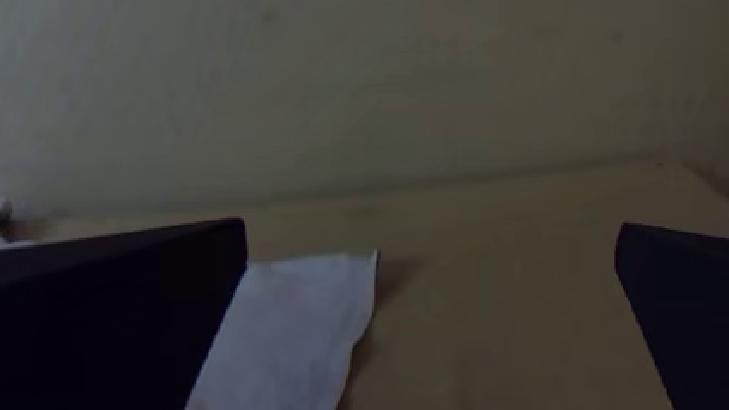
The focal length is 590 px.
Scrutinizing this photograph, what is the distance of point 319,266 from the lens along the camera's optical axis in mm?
432

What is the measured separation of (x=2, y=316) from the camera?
0.178 feet

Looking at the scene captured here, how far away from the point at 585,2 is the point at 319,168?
308 mm

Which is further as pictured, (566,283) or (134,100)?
(134,100)

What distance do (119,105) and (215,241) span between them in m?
0.554

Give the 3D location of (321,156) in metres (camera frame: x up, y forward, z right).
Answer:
(0.047, 0.587, -0.043)

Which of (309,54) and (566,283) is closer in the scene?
(566,283)

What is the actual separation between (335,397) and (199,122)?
37.0 centimetres

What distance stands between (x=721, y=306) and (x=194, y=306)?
0.257 feet

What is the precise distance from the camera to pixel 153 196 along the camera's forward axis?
24.49 inches

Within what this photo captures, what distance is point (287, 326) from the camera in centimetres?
36.8

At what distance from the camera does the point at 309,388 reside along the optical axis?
30.9 centimetres

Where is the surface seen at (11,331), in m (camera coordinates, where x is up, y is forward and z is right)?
(-0.016, 0.055, -0.038)

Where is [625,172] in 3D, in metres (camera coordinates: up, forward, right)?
(0.025, 0.521, 0.245)

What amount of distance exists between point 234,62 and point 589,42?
13.69 inches

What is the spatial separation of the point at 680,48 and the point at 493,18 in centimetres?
19.7

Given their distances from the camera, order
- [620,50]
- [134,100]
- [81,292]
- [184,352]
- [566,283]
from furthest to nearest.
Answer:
[134,100]
[620,50]
[566,283]
[184,352]
[81,292]

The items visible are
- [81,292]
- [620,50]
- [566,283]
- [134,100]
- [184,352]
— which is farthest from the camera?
[134,100]

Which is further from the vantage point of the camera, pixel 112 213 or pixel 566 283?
pixel 112 213

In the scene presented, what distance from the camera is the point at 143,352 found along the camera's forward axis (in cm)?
7.9

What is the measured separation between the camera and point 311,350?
1.128ft

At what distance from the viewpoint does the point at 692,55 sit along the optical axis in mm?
516

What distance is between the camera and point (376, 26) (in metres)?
0.534
